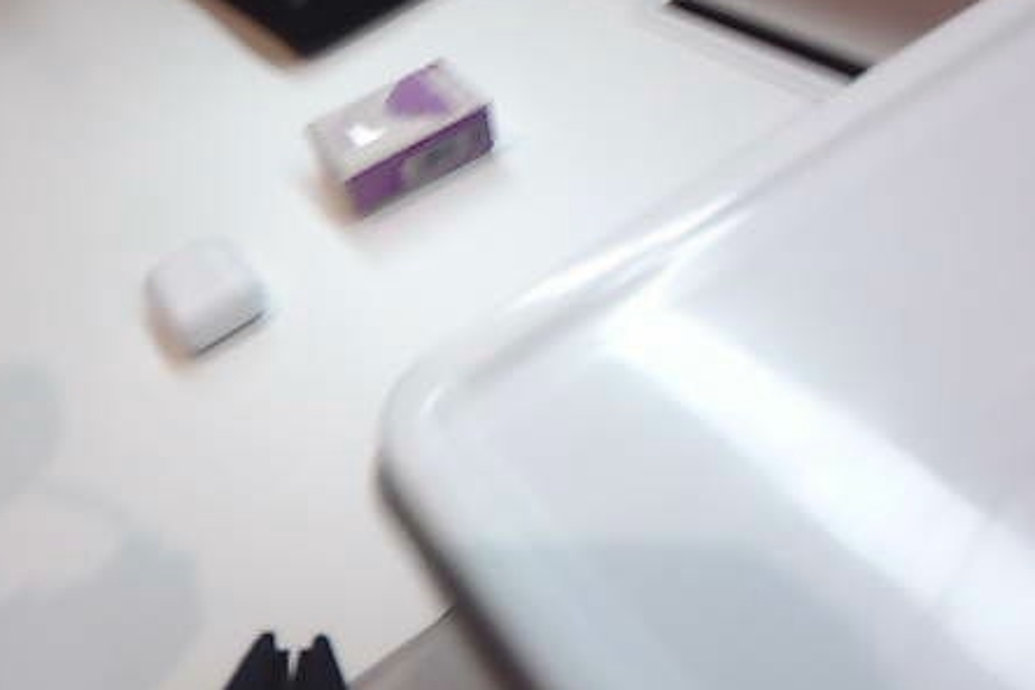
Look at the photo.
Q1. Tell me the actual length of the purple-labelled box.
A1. I'd put the purple-labelled box at 7.7 cm.

